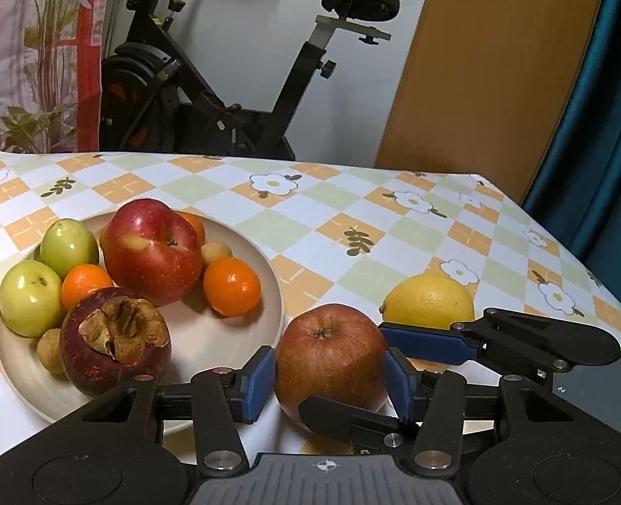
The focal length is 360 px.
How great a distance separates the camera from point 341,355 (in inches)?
5.71

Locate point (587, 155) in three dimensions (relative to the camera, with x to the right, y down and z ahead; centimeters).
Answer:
(52.9, -19.6, 51.8)

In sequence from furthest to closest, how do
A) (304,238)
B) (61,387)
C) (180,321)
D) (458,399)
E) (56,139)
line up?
(56,139), (304,238), (180,321), (61,387), (458,399)

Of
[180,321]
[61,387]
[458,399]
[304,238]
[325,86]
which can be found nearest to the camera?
[458,399]

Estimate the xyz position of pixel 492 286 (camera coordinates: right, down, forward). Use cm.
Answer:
(18.4, 3.3, 32.8)

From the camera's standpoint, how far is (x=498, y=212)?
493 millimetres

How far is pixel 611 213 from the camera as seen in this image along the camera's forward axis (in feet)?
1.479

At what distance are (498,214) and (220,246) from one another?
1.404 ft

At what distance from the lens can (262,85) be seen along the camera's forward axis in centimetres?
118.0

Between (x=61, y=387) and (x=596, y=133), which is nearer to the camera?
(x=61, y=387)

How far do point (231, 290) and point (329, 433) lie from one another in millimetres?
110

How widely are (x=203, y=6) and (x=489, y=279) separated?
1319mm

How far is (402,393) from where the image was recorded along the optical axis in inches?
4.44

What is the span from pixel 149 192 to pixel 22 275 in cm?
20.1

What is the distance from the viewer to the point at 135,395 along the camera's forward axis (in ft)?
0.273

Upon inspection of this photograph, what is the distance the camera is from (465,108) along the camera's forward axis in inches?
22.25

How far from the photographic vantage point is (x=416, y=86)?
568 millimetres

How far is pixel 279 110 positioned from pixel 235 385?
3.160ft

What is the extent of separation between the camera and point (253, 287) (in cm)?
22.2

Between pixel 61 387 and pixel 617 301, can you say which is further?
pixel 617 301

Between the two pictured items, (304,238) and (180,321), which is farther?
(304,238)

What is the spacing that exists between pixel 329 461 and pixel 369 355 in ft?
0.301

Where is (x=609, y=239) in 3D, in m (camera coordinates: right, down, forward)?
(0.488, -0.028, 0.433)
